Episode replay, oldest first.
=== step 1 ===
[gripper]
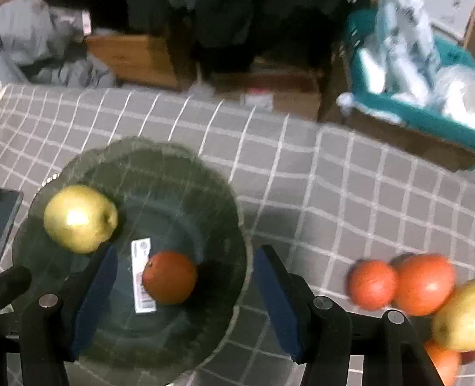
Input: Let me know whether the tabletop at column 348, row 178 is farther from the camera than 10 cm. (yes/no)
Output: Yes
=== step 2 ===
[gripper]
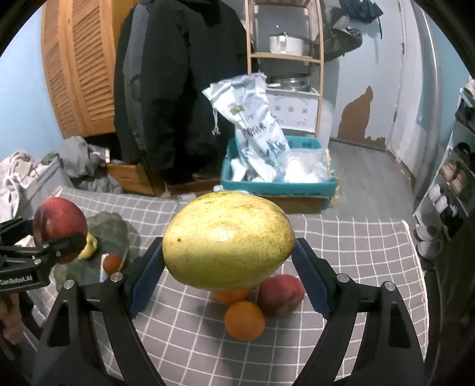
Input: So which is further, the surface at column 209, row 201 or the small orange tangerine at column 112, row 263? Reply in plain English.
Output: The small orange tangerine at column 112, row 263, I'd say.
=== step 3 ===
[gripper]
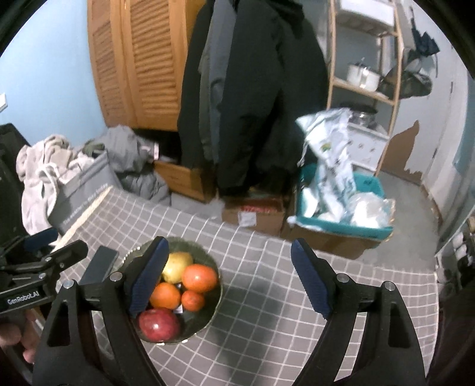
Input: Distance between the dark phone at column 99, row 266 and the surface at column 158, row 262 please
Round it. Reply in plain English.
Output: Close to 43 cm.
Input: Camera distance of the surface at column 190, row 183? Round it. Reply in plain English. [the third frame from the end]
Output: About 25 cm from the camera.
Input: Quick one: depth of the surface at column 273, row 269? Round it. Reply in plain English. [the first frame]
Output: 10 cm.
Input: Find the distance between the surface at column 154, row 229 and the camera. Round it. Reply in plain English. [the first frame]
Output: Its depth is about 26 cm.
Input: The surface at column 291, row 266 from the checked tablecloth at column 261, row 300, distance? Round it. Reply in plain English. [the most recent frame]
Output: They're about 10 cm apart.
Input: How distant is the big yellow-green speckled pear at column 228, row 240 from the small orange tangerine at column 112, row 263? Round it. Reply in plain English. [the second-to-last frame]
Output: Straight line: 32 cm.
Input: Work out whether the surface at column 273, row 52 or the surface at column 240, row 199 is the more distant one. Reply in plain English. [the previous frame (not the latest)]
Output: That would be the surface at column 273, row 52.
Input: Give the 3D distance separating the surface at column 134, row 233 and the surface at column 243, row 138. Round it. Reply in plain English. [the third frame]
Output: 42 cm
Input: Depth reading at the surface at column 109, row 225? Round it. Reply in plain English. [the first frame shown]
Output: It's 24 cm away.
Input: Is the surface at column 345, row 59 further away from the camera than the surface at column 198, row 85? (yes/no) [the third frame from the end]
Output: No
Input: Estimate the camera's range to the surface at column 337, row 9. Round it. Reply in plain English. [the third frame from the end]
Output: I'd say 39 cm.
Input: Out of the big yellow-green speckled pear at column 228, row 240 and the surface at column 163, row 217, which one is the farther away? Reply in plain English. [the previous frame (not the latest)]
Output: It would be the surface at column 163, row 217.
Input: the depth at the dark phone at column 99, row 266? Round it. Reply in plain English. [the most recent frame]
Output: About 36 cm from the camera.
